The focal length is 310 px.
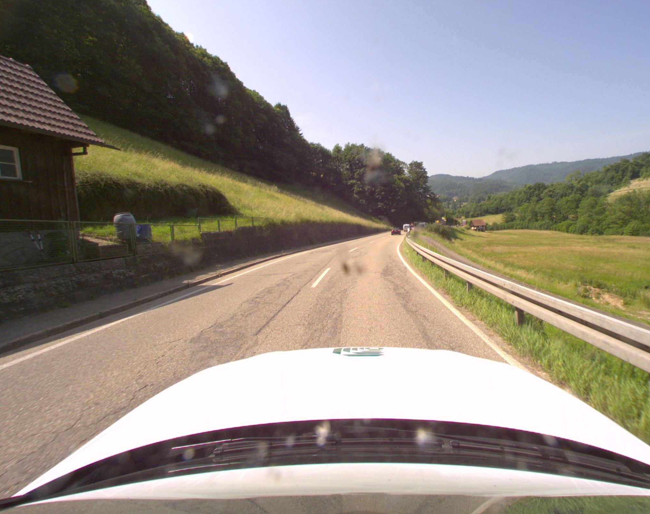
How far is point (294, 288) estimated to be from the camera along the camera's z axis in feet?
27.7

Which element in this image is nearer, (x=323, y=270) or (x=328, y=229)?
(x=323, y=270)

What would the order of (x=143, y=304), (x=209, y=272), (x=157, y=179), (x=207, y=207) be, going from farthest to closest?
1. (x=207, y=207)
2. (x=157, y=179)
3. (x=209, y=272)
4. (x=143, y=304)

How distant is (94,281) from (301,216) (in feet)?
71.6

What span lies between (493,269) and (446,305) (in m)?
31.8

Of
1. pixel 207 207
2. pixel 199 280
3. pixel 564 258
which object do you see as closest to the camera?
pixel 199 280

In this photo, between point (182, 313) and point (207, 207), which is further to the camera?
point (207, 207)

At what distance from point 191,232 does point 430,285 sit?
31.6 ft

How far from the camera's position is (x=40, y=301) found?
6551 millimetres

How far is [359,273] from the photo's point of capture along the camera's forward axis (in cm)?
1065

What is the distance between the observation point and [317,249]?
23.6 meters

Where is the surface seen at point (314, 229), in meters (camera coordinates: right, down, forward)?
(-0.92, -2.83, 32.12)

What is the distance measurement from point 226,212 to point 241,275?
11.6 meters

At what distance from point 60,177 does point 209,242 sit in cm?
576

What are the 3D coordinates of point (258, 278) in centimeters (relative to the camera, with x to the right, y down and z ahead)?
(-215, 67, 1069)

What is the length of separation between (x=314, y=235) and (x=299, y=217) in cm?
270

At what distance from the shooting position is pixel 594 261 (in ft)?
170

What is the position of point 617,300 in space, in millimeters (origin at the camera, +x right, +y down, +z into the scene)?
(23478, 3431, 23262)

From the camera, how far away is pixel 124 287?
28.6ft

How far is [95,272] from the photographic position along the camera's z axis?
7.91 meters

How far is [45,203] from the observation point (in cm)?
867

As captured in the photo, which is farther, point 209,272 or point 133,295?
point 209,272

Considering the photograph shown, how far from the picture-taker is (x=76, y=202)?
31.1ft
